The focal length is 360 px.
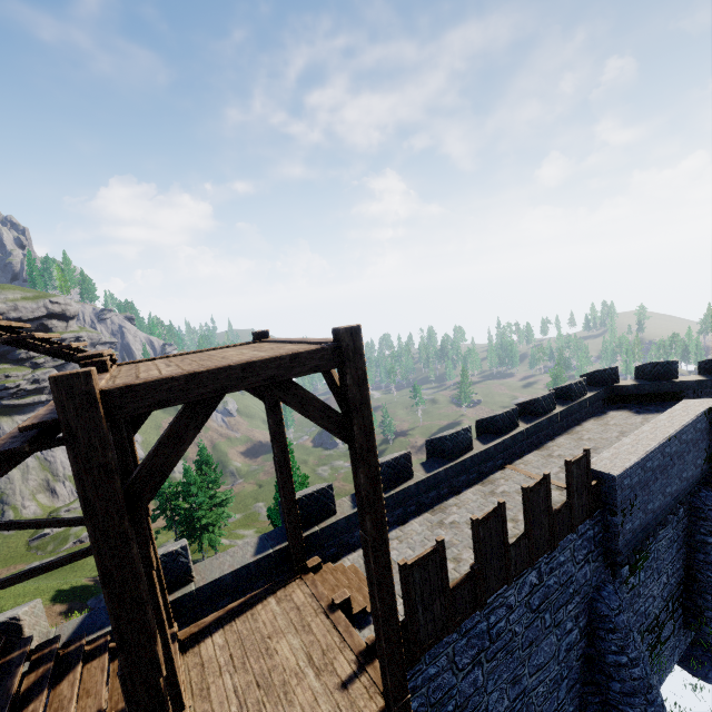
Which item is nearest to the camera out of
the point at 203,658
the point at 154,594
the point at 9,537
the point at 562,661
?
the point at 154,594

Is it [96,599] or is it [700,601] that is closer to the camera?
[700,601]

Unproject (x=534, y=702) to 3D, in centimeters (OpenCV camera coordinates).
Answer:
(485, 941, 967)

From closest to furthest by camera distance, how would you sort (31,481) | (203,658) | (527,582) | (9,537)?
(203,658)
(527,582)
(9,537)
(31,481)

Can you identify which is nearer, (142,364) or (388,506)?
(142,364)

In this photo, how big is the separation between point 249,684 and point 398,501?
6156 millimetres

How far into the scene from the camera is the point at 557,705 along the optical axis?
33.9 ft

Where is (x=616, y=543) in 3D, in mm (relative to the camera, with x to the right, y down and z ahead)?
(8032, 5772, 10961)

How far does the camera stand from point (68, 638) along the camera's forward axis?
736 centimetres

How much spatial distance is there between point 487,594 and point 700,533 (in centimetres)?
1338

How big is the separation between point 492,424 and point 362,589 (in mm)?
8640

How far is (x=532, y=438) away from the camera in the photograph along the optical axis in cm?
1523

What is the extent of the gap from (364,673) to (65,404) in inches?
258

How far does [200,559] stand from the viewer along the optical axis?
44.8m

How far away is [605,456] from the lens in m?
11.8

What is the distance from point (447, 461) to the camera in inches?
509

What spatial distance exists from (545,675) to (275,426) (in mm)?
10333

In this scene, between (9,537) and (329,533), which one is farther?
(9,537)

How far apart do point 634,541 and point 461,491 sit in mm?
5380

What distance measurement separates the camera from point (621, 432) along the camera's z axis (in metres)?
15.8

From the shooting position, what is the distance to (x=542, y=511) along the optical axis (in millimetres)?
9383

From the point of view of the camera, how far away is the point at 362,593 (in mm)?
8477

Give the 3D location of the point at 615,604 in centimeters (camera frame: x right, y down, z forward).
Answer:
(796, 762, 1091)
